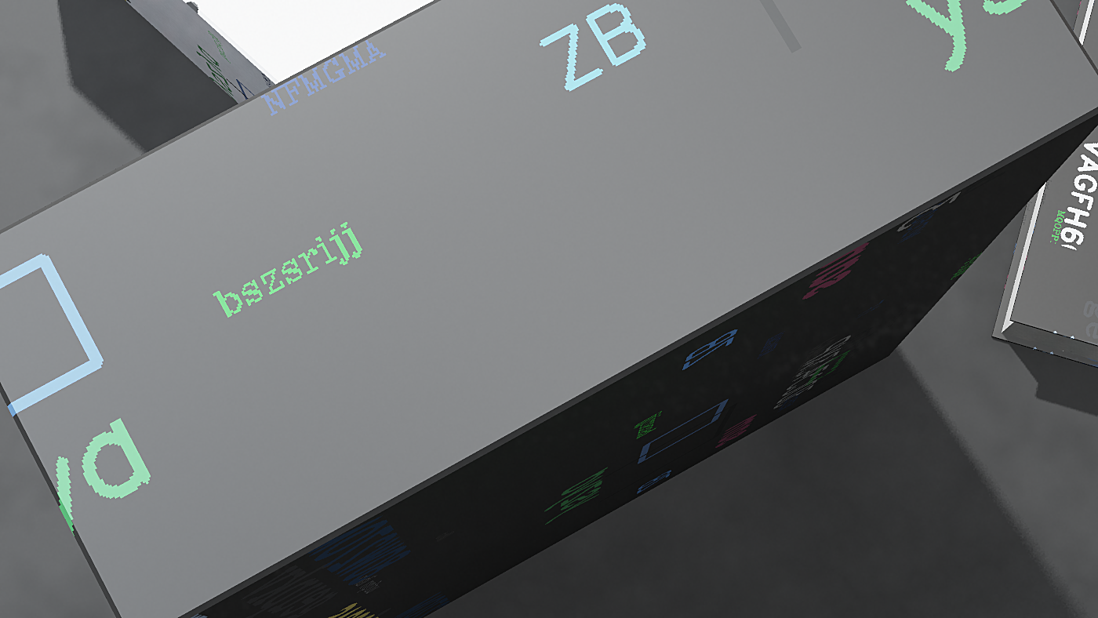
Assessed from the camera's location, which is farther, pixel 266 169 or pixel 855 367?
pixel 855 367

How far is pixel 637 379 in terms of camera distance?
1.007ft

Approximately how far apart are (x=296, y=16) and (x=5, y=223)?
113 millimetres

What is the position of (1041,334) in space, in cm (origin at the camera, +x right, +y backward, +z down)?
(11.9, -50.4, 0.6)

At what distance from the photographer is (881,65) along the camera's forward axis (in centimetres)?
30.6

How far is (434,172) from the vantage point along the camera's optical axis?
0.303 meters

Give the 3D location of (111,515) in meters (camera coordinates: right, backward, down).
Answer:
(-0.061, -0.293, 0.029)

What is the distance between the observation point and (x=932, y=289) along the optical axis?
0.418 meters

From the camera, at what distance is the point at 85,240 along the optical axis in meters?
0.301

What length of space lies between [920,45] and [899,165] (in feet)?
0.060

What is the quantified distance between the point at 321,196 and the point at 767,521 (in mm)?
231

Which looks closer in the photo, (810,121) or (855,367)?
(810,121)

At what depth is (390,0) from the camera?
455mm

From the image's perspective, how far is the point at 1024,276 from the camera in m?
0.495

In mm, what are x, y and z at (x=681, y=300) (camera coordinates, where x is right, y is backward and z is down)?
(19, -299, -1)

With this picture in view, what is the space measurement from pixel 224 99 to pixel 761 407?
0.163 m

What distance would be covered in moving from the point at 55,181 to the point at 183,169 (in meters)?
0.231

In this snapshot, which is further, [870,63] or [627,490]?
[627,490]

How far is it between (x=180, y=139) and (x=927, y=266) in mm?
140

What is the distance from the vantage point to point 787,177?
0.302 meters

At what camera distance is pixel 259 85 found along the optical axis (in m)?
0.472
